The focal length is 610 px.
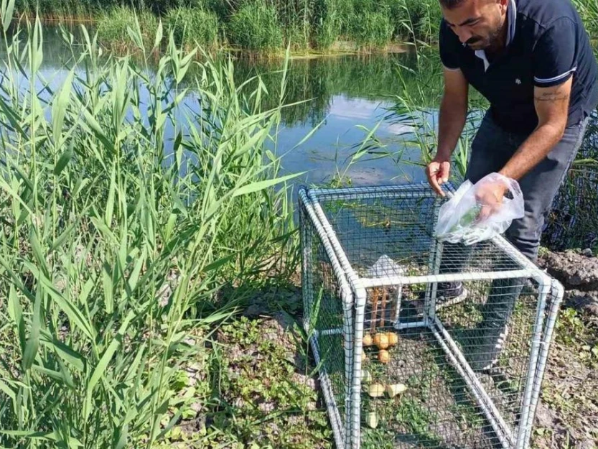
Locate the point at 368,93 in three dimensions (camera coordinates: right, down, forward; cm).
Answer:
(100, -188, 867)

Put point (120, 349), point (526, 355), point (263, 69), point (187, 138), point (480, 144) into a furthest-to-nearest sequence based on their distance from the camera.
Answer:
point (263, 69), point (187, 138), point (480, 144), point (526, 355), point (120, 349)

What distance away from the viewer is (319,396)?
7.05 ft

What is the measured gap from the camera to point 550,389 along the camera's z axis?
221cm

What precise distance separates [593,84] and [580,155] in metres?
1.48

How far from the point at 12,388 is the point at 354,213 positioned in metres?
1.56

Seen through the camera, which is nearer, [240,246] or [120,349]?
[120,349]

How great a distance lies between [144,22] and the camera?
10.6 meters

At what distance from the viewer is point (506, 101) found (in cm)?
211

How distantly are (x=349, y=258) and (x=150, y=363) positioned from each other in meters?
1.01

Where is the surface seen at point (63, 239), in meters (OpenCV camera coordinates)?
(-0.49, 0.03, 1.29)

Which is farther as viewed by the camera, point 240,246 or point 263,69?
point 263,69

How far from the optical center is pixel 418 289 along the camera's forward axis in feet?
9.13

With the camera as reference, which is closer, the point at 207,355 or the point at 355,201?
the point at 207,355

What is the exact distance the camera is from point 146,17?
10.9 m

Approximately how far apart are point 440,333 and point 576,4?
7.07ft

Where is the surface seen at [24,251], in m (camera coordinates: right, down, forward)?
(-0.96, 0.10, 2.20)

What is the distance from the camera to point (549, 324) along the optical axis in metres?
1.67

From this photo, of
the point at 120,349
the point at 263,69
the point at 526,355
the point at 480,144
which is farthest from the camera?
the point at 263,69

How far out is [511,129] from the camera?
220 centimetres

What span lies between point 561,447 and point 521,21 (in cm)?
138

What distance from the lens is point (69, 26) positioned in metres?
13.1

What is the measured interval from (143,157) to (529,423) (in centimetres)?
141
